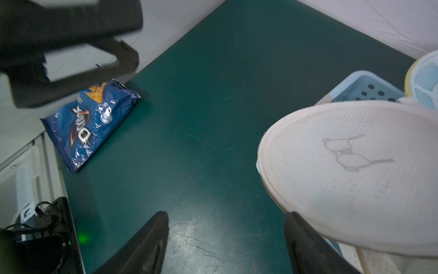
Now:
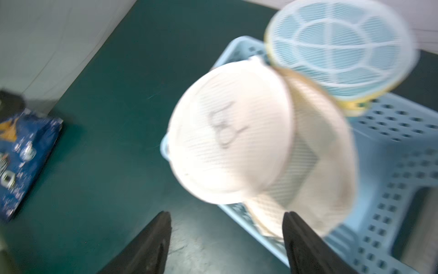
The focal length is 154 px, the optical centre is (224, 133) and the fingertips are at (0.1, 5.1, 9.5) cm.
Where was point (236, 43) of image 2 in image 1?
[357, 77]
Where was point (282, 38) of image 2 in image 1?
[423, 89]
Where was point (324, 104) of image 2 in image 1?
out of view
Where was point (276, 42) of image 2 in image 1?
[417, 91]
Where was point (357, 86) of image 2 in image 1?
out of view
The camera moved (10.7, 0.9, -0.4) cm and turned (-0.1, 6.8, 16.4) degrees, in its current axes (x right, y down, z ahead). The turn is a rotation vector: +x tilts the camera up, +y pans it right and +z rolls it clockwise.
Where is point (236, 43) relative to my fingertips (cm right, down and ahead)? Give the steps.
In image 1: (357, 77)
Lens distortion: small
With the camera's turn undone = (357, 77) rotated by (0.1, -6.8, -16.4) degrees = (309, 51)
Parallax in x = 309 - 236 = 73 px
Pixels from centre = 309 - 224 = 85 px
Depth = (focal length · move right - pixels from centre · move ahead) / parallax = (154 · 10.7 - 85 · (-0.4)) / 73 = (1647.8 - (-34)) / 73 = 1681.8 / 73 = 23.0 cm
Right of the camera ≈ 1.7 cm
Down from the camera ≈ -12.4 cm
Offset = (right, down, depth) - fingertips = (1.7, -12.4, 23.0) - (0.1, 5.1, 9.5) = (1.6, -17.5, 13.5) cm
Is that point where the fingertips would close? no
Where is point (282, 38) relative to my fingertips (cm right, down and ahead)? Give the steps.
In image 1: (423, 89)
Lens distortion: small
With the camera's turn undone = (423, 89) rotated by (0.1, -6.8, -16.4) degrees = (364, 49)
Parallax in x = 364 - 282 = 82 px
Pixels from centre = 364 - 224 = 140 px
Depth = (focal length · move right - pixels from centre · move ahead) / parallax = (154 · 10.7 - 140 · (-0.4)) / 82 = (1647.8 - (-56)) / 82 = 1703.8 / 82 = 20.8 cm
Right of the camera ≈ 7.8 cm
Down from the camera ≈ -11.8 cm
Offset = (right, down, depth) - fingertips = (7.8, -11.8, 20.8) - (0.1, 5.1, 9.5) = (7.7, -16.9, 11.3) cm
Is that point where the fingertips would close? no
